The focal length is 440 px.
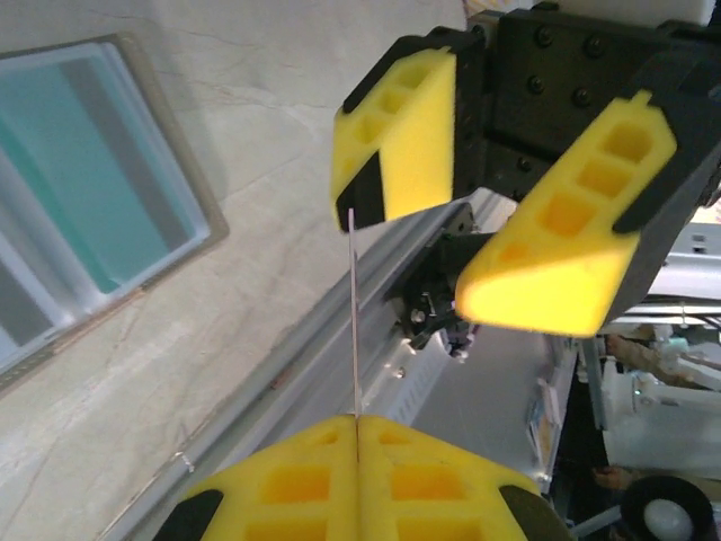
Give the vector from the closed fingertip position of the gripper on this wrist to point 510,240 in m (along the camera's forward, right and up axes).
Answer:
(0.009, 0.035, 0.042)

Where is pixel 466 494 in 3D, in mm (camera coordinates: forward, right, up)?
(63, 16, -32)

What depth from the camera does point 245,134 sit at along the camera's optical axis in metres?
0.260

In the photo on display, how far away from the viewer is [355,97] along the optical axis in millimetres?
147

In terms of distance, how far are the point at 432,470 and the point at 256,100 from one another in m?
0.250

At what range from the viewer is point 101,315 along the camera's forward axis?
189 mm

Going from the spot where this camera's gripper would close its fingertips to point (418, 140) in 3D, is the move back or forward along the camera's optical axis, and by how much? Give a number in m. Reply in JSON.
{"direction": "forward", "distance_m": 0.051}

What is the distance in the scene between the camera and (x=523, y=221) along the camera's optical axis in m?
0.103

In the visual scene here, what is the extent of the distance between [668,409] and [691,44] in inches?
54.62

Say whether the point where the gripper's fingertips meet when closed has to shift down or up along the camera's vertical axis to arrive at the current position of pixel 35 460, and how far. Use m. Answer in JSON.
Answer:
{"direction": "down", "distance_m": 0.037}

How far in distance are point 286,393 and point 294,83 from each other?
0.668 feet

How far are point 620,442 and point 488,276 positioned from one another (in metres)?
1.435

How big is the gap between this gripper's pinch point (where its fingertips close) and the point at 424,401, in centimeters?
34.7

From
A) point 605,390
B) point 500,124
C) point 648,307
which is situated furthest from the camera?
point 605,390

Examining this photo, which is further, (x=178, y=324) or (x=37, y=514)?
(x=178, y=324)

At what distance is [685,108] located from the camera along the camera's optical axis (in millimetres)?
100

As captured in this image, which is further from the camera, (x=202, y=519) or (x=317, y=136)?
(x=317, y=136)

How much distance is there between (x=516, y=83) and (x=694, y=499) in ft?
2.867

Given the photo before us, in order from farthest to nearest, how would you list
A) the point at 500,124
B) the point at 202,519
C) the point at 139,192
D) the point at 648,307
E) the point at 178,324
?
the point at 648,307, the point at 178,324, the point at 139,192, the point at 500,124, the point at 202,519

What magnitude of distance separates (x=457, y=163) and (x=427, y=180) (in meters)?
0.017

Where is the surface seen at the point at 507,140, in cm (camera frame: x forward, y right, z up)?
(16.7, 5.8, 5.0)

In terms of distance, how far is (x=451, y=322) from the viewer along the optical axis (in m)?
0.465

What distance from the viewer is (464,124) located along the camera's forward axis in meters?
0.157

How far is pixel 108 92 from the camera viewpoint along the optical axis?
186 millimetres

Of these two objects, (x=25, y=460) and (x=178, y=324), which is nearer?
(x=25, y=460)

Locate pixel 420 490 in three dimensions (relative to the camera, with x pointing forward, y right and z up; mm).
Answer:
(71, 11, -35)

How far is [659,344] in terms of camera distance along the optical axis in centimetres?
111.7
